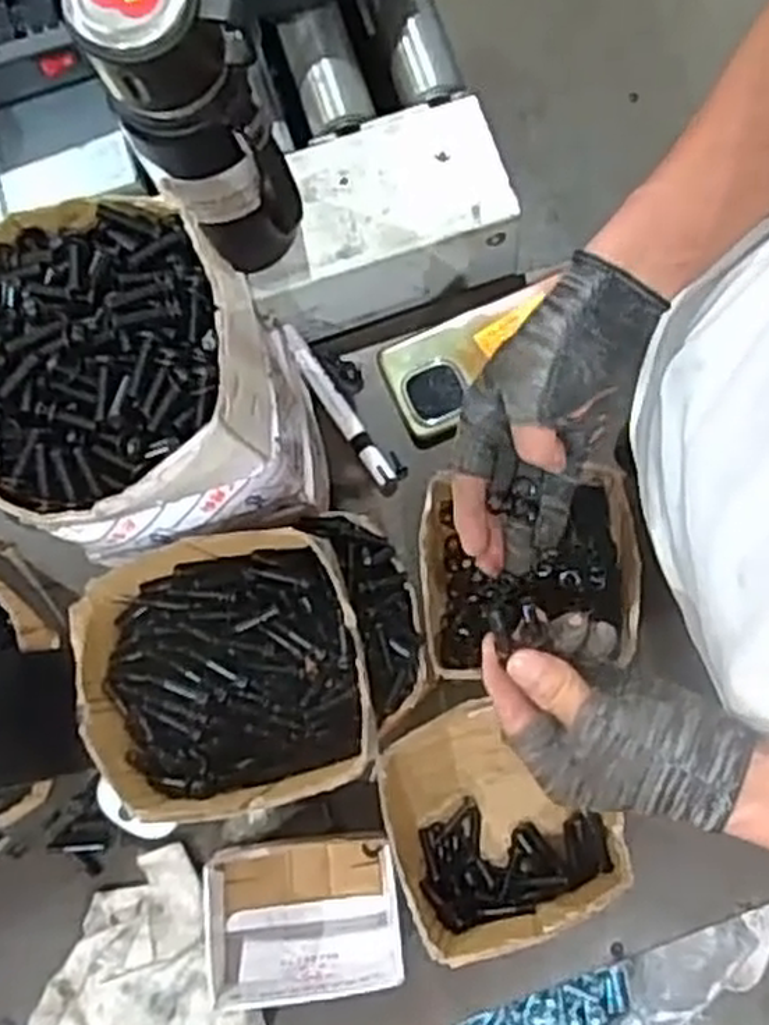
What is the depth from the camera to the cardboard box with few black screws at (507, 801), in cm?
64.1
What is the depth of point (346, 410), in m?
0.710
